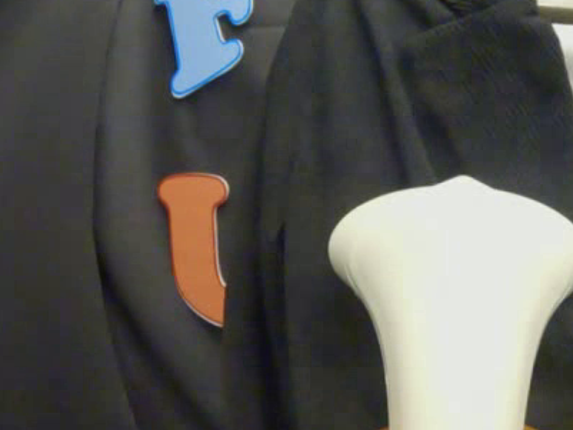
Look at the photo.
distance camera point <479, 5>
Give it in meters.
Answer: 0.197 meters
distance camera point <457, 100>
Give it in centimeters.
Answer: 19.9 centimeters
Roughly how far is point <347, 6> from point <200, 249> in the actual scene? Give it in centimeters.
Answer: 59.9 centimeters
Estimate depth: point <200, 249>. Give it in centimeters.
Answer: 77.9 centimeters
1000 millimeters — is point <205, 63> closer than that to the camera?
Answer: Yes
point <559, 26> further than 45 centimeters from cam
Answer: No
